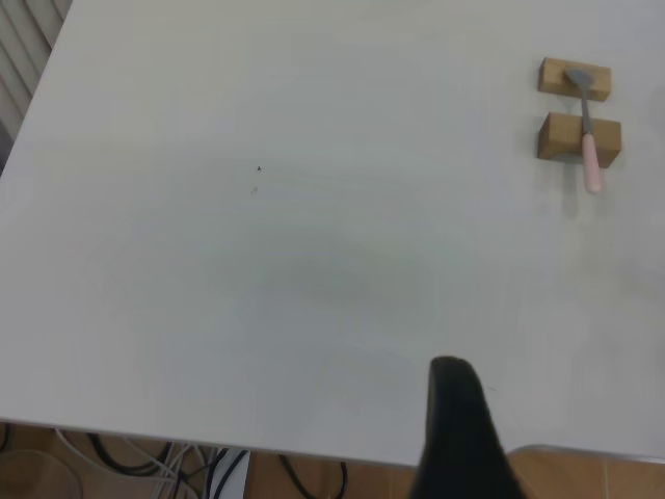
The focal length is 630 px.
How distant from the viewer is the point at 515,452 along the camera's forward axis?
44.6 cm

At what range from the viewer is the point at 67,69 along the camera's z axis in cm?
57.9

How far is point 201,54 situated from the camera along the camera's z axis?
1.941 feet

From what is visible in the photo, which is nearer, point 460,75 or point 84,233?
point 84,233

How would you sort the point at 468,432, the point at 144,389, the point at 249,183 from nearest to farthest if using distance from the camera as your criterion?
the point at 468,432, the point at 144,389, the point at 249,183

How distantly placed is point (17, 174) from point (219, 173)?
0.164 metres

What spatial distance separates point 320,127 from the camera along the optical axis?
0.559m

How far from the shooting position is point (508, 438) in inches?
17.65

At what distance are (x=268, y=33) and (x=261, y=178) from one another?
16.2 centimetres

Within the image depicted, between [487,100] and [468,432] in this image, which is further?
[487,100]

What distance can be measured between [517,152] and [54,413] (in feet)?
1.373

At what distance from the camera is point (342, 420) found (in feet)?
1.474

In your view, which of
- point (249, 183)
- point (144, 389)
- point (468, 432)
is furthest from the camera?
point (249, 183)

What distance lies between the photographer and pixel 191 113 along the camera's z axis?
1.842 ft

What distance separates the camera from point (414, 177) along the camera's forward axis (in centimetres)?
54.0

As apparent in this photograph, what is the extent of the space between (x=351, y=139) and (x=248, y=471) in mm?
771

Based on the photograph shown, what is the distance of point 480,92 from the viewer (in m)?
0.582

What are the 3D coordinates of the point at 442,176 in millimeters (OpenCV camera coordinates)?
(87, -69, 540)

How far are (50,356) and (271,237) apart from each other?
7.19 inches

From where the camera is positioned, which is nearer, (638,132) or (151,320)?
(151,320)

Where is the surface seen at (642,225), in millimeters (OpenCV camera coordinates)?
(248, -26, 525)

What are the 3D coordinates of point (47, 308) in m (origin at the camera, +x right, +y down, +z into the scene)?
(-0.217, 0.038, 0.477)

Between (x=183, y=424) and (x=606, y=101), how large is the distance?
454 millimetres
